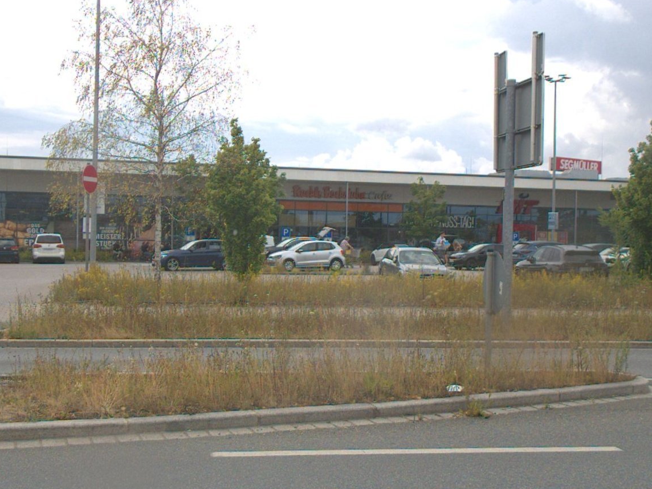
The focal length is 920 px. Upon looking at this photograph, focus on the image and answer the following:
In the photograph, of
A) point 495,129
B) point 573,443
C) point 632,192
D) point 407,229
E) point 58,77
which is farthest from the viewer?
point 407,229

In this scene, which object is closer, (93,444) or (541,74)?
(93,444)

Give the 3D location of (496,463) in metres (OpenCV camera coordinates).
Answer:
(1.18, 1.45, 6.48)

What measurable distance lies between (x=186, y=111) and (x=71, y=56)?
3.23 meters

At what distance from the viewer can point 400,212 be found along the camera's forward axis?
240 feet

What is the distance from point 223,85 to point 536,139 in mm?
9029

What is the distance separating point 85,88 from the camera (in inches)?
820

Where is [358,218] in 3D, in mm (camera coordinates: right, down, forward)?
(2465, -1939, 71958)

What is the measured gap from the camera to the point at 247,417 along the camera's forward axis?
7.09m

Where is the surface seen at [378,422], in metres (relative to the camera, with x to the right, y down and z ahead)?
(0.43, 1.38, 7.51)

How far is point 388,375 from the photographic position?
8.40 m

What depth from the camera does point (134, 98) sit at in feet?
68.4

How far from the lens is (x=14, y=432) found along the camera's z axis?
641cm

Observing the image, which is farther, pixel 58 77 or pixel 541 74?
pixel 58 77

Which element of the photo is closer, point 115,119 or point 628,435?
point 628,435

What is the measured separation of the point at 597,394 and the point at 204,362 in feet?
12.6

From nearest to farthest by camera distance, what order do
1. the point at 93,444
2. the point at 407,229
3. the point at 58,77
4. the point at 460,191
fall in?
the point at 93,444 → the point at 58,77 → the point at 407,229 → the point at 460,191

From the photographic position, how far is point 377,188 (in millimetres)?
72533

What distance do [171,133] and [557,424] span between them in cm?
1398

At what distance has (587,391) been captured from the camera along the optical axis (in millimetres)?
8991

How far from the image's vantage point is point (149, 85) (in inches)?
821

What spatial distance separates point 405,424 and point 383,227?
215 feet

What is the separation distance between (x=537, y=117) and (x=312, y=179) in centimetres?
5091
